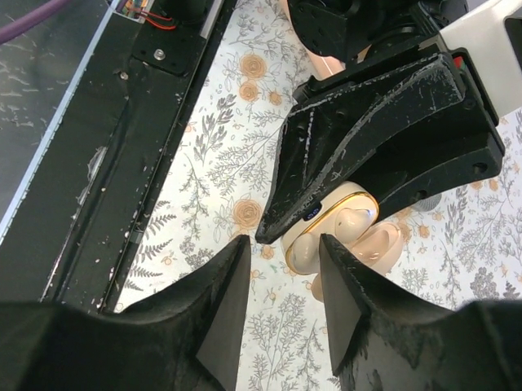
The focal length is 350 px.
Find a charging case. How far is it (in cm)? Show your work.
Location: (342, 217)
Edge pixels: (288, 265), (369, 193)
Size in the image = sqrt((369 - 288)^2 + (265 - 193)^2) = 108 px
Real size ≈ 5.3 cm
Distance from the camera = focal length * real size / size in the image = 350 * 5.3 / 108 = 17.2 cm
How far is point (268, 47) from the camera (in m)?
0.52
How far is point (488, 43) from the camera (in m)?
0.16
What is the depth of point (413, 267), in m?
0.53
